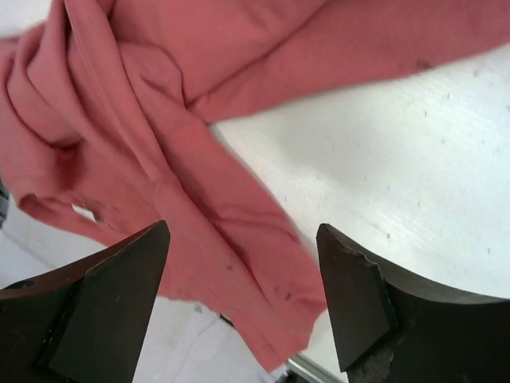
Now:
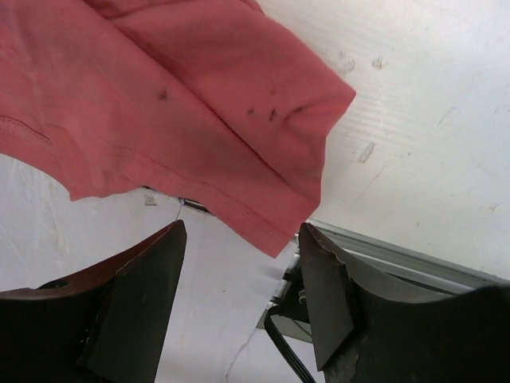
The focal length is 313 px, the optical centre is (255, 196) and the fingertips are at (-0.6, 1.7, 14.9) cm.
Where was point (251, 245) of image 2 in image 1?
[256, 359]
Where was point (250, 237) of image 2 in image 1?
[257, 353]
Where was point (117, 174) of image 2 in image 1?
[186, 291]
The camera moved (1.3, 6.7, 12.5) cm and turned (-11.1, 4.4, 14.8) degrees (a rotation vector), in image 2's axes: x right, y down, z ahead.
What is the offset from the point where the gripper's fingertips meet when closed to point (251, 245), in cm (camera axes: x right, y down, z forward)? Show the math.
In image 1: (256, 359)
Lens distortion: small
With the camera's turn undone = (256, 359) rotated by (11.1, -4.4, -14.8) degrees = (264, 286)
Parallax in y = 286 − 245 = 41 px
Pixels from centre = 286 − 196 = 90 px
Depth = (focal length × move down − pixels from centre × move ahead) / parallax = (313 × 6.7 − 90 × 12.5) / 41 = (2097.1 − 1125) / 41 = 972.1 / 41 = 23.7 cm
Right of the camera = (x − centre x) × depth / focal length = (251 − 255) × 23.7 / 313 = -0.3 cm
Down from the camera = (y − centre y) × depth / focal length = (245 − 196) × 23.7 / 313 = 3.7 cm
From the fingertips = (right, down, depth) − fingertips = (-0.3, 3.7, 23.7) − (-0.6, 1.7, 14.9) = (0.3, 2.0, 8.8) cm
Between the fingers? no
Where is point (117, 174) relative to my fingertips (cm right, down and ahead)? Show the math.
In image 1: (186, 291)
Lens distortion: small
With the camera's turn undone = (186, 291) rotated by (11.1, -4.4, -14.8) degrees = (183, 246)
Parallax in y = 246 − 174 = 72 px
Pixels from centre = 246 − 196 = 50 px
Depth = (focal length × move down − pixels from centre × move ahead) / parallax = (313 × 6.7 − 50 × 12.5) / 72 = (2097.1 − 625) / 72 = 1472.1 / 72 = 20.4 cm
Right of the camera = (x − centre x) × depth / focal length = (117 − 255) × 20.4 / 313 = -9.0 cm
Down from the camera = (y − centre y) × depth / focal length = (174 − 196) × 20.4 / 313 = -1.4 cm
From the fingertips = (right, down, depth) − fingertips = (-9.0, -1.4, 20.4) − (-0.6, 1.7, 14.9) = (-8.4, -3.1, 5.5) cm
Between the fingers? no
